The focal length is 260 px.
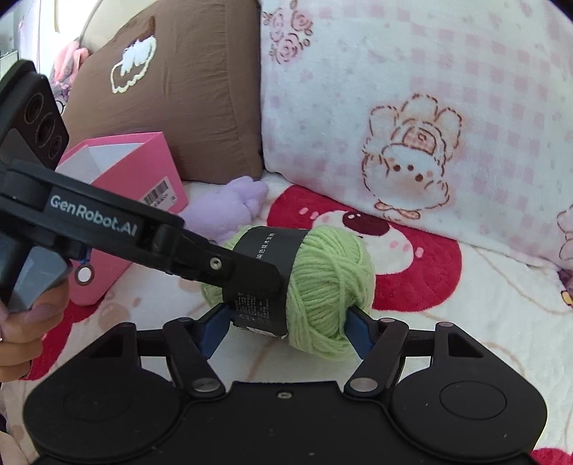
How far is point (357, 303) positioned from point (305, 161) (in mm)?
210

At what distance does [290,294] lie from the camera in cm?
12.5

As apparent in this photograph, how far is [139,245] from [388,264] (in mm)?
217

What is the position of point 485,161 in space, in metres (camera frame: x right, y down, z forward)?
(0.192, -0.083, 0.190)

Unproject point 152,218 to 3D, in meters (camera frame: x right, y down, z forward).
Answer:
(-0.041, -0.009, 0.077)

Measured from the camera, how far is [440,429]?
0.038 m

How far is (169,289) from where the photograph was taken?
249 mm

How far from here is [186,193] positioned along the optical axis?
370 millimetres

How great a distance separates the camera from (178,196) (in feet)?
1.065

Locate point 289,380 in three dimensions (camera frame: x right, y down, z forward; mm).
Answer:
(5, 95, 176)

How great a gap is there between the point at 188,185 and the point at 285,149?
6.76 inches

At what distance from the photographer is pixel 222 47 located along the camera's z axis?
0.841 ft

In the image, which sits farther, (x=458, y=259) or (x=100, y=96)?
(x=100, y=96)

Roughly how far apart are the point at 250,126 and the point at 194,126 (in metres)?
0.076

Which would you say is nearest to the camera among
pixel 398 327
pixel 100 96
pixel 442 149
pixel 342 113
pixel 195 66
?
pixel 398 327

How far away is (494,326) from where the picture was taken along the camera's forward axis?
171 mm

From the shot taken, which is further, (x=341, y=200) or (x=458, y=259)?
(x=341, y=200)

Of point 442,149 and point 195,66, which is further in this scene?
point 195,66

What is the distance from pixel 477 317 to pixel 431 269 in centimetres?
6.6

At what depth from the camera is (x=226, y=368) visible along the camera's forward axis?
0.616ft

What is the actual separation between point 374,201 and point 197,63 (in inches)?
10.94

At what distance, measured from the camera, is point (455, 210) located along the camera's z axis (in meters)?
0.232

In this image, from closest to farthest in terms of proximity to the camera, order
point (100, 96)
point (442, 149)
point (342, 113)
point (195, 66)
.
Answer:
point (442, 149)
point (342, 113)
point (195, 66)
point (100, 96)
